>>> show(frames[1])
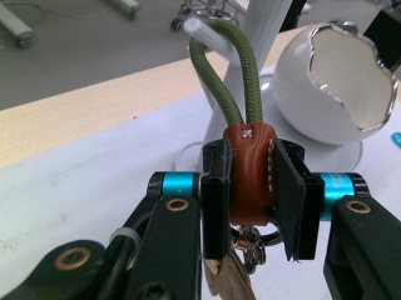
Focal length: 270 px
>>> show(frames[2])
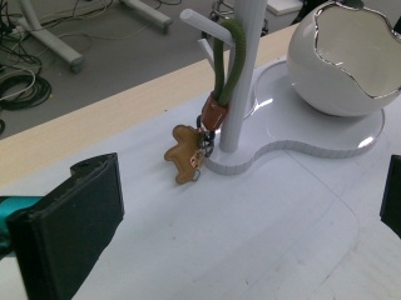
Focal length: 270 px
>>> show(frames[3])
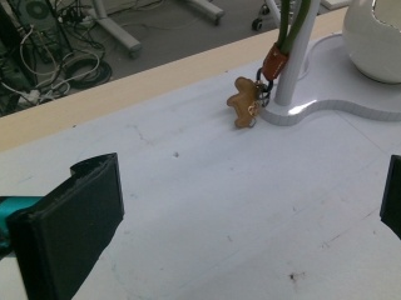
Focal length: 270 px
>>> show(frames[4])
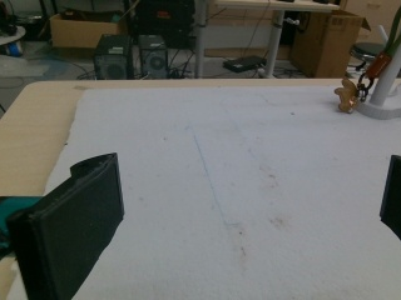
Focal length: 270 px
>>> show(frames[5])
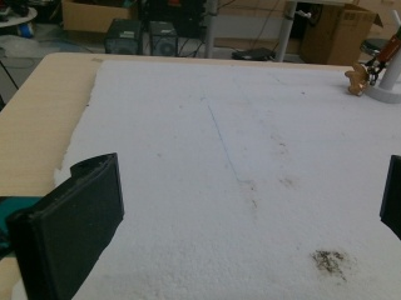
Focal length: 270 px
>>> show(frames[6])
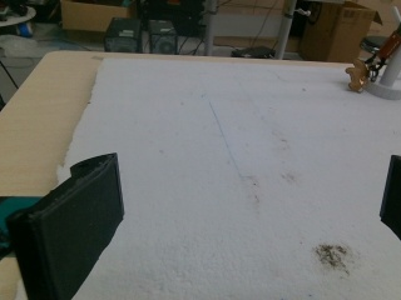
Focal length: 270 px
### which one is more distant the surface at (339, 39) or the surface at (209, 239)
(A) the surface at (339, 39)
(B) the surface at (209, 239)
A

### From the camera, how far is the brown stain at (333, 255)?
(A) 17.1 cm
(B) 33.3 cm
A

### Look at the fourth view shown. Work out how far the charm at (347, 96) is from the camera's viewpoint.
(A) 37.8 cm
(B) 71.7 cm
A

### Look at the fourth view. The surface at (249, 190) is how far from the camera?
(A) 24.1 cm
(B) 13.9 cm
A

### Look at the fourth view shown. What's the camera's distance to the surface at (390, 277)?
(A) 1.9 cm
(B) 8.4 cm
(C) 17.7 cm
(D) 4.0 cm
C

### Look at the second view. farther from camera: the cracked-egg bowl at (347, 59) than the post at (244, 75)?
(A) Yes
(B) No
A

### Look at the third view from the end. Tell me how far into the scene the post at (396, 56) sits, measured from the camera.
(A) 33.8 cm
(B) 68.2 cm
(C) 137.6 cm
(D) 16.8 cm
A

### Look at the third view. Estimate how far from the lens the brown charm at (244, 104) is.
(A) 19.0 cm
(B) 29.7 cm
B

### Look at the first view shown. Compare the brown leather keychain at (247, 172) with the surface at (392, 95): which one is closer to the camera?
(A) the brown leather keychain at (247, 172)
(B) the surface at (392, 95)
A

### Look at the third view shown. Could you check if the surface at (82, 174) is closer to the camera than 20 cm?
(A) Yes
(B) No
A

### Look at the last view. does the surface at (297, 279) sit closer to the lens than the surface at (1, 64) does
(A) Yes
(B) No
A

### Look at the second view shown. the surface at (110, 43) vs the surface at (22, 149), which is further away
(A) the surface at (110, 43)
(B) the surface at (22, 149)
A

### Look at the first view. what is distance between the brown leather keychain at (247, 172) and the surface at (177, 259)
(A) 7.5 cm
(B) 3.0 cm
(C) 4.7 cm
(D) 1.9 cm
C

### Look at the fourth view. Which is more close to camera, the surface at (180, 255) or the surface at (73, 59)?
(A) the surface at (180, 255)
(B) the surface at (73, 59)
A

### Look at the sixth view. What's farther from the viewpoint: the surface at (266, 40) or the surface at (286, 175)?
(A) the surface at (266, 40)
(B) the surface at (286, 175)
A

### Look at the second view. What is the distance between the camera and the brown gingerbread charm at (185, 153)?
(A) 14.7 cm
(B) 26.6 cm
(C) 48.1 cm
B

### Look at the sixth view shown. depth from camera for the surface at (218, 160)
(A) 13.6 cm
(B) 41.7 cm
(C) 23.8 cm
C

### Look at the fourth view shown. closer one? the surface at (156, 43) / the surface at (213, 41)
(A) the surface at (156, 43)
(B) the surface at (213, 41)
A

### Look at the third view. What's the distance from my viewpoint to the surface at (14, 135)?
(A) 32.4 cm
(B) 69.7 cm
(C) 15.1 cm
A

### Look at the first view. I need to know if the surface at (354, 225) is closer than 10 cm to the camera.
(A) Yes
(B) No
A

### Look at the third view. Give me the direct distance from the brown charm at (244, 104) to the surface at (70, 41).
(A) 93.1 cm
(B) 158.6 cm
B

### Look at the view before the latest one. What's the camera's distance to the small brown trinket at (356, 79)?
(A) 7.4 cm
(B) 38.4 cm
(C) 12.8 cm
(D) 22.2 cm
B

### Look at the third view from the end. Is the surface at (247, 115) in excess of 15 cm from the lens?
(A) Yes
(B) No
A

